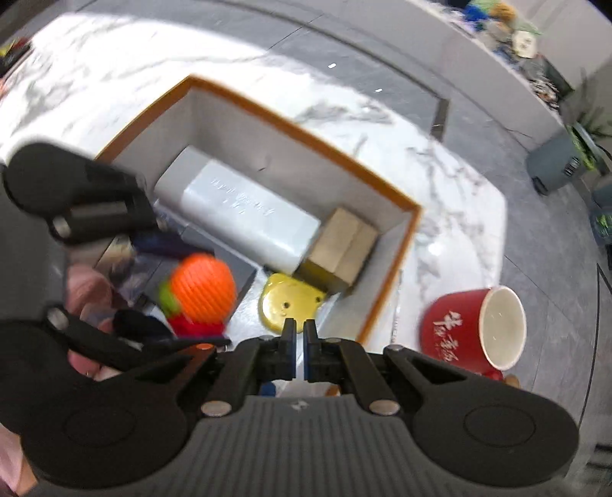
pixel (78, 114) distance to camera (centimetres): 27.5
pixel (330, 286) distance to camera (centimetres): 25.1
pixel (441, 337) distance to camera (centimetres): 25.8
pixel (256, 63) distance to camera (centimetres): 36.0
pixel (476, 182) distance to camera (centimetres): 38.9
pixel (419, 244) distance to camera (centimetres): 32.8
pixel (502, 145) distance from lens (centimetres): 110.2
